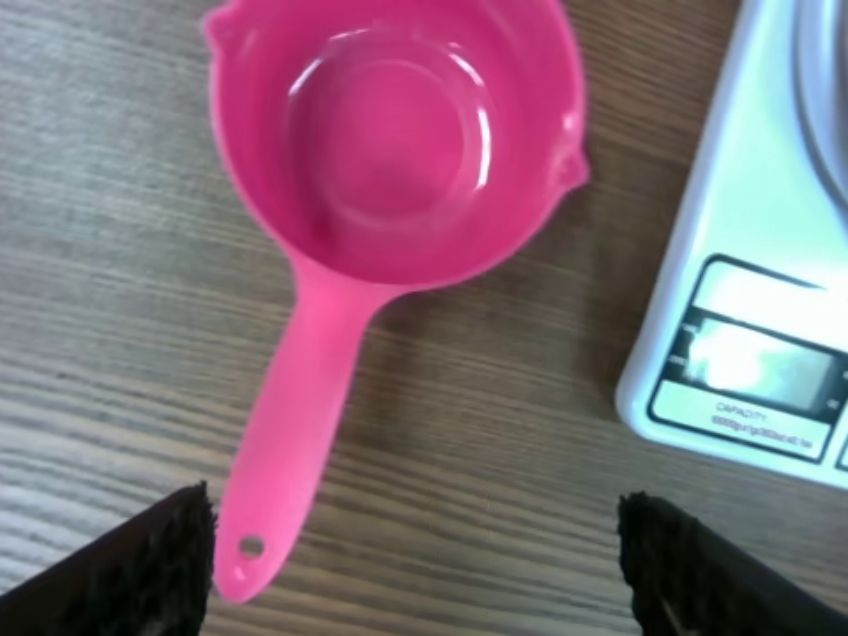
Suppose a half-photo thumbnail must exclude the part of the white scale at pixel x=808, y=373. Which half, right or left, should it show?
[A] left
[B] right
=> A
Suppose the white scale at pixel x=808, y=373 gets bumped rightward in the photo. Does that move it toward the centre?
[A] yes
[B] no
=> B
